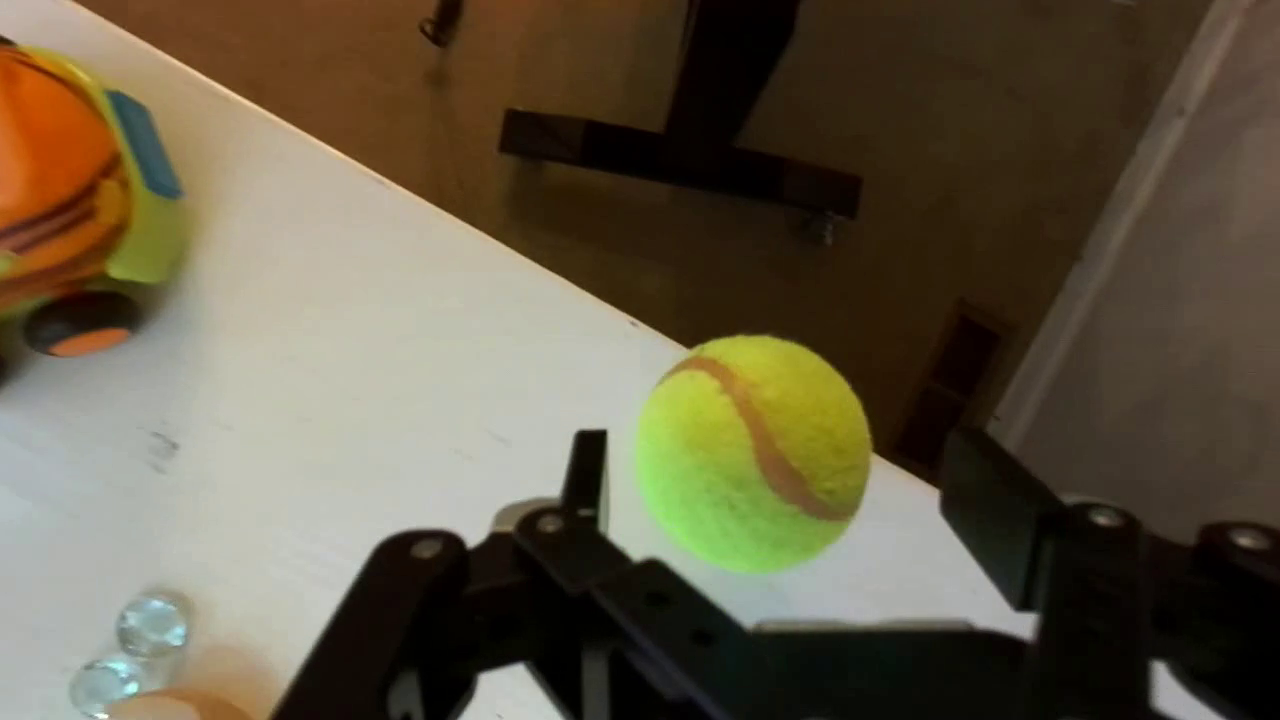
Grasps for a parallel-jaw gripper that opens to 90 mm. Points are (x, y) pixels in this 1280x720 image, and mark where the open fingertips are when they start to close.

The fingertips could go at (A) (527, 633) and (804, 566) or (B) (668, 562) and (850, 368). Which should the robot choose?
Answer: B

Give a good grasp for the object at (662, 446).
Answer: [[680, 584], [802, 310]]

